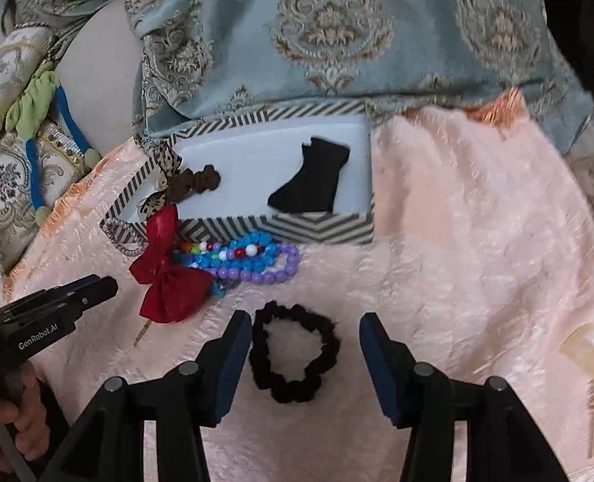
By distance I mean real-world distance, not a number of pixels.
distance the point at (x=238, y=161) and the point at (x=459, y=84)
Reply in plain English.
The vector from the point at (x=238, y=161) to the point at (x=459, y=84) has a length of 14.6 in.
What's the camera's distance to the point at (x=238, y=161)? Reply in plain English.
The point at (x=238, y=161) is at a depth of 13.7 in.
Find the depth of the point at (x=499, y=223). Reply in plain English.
The point at (x=499, y=223) is at a depth of 7.2 in.
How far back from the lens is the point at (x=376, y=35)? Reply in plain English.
Along the camera's viewing axis, the point at (x=376, y=35) is 12.2 in out.
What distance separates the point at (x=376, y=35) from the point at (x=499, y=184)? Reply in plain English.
Straight-line distance, the point at (x=376, y=35) to the point at (x=499, y=184): 11.9 in.
